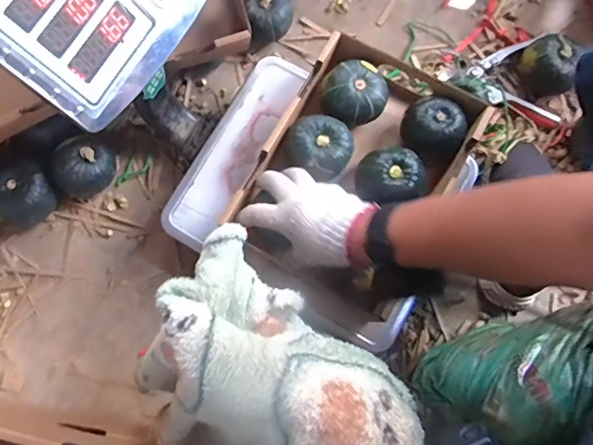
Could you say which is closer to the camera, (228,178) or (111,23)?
(111,23)

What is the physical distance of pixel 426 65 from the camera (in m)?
0.808

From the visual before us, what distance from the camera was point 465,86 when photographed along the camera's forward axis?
74.2cm

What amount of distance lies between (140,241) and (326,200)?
1.050 ft

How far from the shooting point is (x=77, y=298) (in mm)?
684

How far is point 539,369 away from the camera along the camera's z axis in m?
0.514

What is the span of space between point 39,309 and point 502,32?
32.90 inches

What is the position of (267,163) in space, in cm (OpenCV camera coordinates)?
(-3.9, -7.2, 59.5)

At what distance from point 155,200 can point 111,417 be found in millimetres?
310

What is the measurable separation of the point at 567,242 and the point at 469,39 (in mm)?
570

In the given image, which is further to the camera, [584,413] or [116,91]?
[584,413]

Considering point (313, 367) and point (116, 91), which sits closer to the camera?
point (313, 367)

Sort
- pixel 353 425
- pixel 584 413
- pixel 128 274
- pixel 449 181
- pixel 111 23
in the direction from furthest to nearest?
pixel 128 274
pixel 449 181
pixel 584 413
pixel 111 23
pixel 353 425

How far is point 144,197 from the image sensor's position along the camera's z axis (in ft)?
2.347

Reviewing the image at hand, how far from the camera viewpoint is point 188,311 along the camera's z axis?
29.3 centimetres

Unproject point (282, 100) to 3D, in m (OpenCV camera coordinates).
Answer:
(-0.024, -0.171, 0.675)

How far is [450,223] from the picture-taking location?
41.7 cm

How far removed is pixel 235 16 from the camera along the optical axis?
2.263ft

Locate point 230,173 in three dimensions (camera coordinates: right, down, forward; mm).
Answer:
(-92, -67, 649)

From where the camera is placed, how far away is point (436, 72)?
0.802m

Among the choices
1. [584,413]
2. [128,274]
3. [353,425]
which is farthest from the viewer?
[128,274]

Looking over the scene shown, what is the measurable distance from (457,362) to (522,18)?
1.943ft

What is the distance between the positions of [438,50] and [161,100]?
1.486ft
